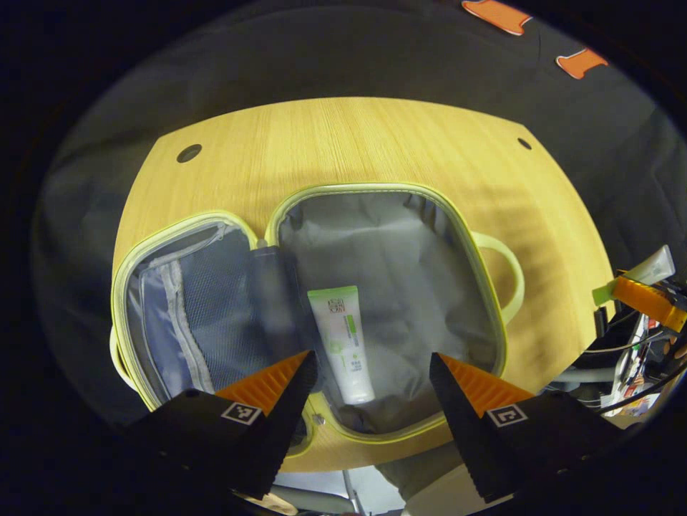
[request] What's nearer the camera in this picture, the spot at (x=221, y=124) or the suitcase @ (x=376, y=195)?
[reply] That would be the suitcase @ (x=376, y=195).
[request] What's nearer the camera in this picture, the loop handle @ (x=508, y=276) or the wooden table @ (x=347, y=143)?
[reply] That would be the loop handle.
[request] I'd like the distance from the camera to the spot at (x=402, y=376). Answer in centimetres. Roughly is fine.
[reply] About 24 cm.
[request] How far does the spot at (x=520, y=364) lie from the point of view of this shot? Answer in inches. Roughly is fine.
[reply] Its depth is about 10 in.
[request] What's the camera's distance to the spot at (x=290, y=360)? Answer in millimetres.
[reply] It's 131 mm away.
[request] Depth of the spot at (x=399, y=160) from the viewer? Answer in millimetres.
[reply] Close to 369 mm.
